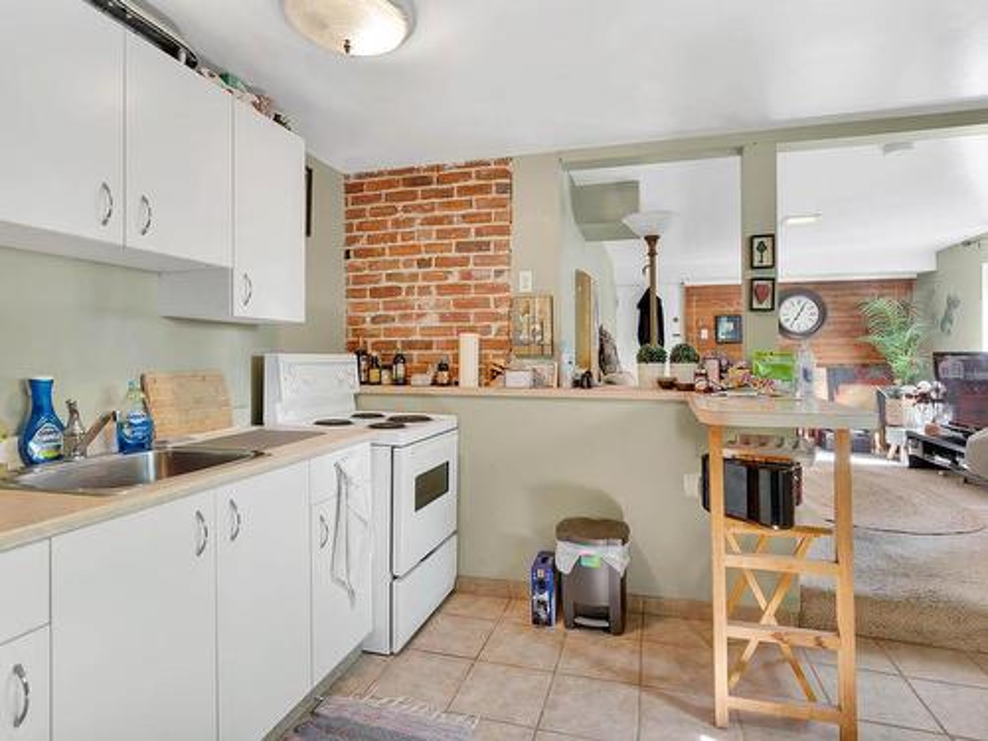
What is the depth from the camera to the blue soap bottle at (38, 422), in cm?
153.2
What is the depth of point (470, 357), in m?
2.85
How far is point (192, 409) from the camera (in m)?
2.07
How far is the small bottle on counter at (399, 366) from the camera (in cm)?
299.8
